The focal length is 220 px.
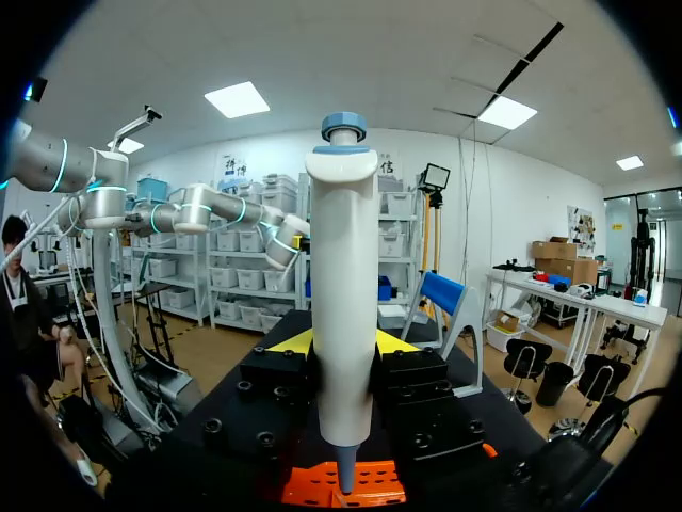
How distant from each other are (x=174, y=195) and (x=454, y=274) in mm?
3971

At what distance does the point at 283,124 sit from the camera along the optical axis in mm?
2583

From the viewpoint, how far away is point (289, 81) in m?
1.70

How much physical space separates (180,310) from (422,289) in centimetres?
309.8

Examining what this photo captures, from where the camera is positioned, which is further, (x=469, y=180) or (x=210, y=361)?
(x=469, y=180)

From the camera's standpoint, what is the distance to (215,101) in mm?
1761

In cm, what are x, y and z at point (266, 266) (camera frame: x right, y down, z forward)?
(-99.3, 21.1, 271.4)

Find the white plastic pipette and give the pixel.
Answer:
(341, 268)

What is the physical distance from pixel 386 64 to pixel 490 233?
2.48 m

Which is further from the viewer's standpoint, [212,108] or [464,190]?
[464,190]

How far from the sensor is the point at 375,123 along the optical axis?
2568 mm

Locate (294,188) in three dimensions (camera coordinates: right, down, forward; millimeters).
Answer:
(-587, -701, 2478)

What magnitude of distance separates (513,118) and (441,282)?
8.799 feet

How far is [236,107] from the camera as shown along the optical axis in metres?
1.97

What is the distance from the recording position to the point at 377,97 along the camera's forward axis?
199.7cm

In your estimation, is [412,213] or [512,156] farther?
[512,156]

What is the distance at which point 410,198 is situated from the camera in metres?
2.15

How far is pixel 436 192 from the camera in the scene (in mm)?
2117
